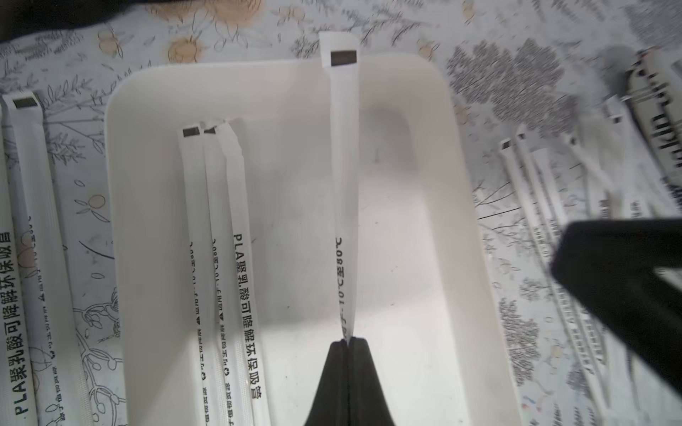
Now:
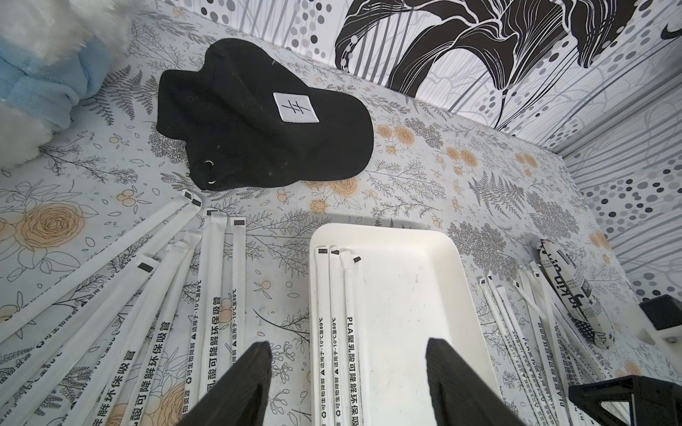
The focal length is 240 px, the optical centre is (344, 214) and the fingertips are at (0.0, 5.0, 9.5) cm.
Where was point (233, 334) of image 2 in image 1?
[39, 284]
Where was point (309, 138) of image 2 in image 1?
out of view
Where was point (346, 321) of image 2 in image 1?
[232, 242]
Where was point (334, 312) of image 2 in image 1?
[214, 230]
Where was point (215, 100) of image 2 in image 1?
out of view
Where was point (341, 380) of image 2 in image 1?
[229, 326]
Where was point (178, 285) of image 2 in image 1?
out of view
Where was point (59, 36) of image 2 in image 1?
out of view
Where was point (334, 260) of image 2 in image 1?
[210, 144]
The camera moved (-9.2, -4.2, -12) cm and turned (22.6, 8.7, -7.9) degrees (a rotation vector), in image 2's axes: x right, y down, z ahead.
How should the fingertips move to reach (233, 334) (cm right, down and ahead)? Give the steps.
Same point in image 1: (39, 284)
Lens distortion: small
Without the rotation = (39, 284) rotated by (-22.6, -8.7, 7.9) degrees = (-195, 374)
Parallax in x = -195 − 233 = -428 px
Pixels from centre = -195 − 344 = -539 px
Depth = (focal length × move right − pixels from centre × move ahead) ÷ parallax = (240 × (-9.2) − (-539) × (-12)) ÷ (-428) = (-2208 − 6468) ÷ (-428) = -8676 ÷ (-428) = 20.3 cm
Right of the camera ≈ -9.4 cm
Down from the camera ≈ 9.5 cm
From the fingertips = (right, down, depth) − fingertips = (-9.4, 9.5, 20.3) − (0.0, 5.0, 9.5) = (-9.4, 4.5, 10.8) cm
Between the fingers? no
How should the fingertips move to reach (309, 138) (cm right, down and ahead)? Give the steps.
Same point in image 1: out of view, so can't triangulate
Estimated depth ≈ 26.9 cm
Right of the camera ≈ -3.9 cm
Down from the camera ≈ -7.9 cm
From the fingertips = (right, down, depth) − fingertips = (-3.9, -7.9, 26.9) − (0.0, 5.0, 9.5) = (-3.9, -12.9, 17.4) cm
Between the fingers? no
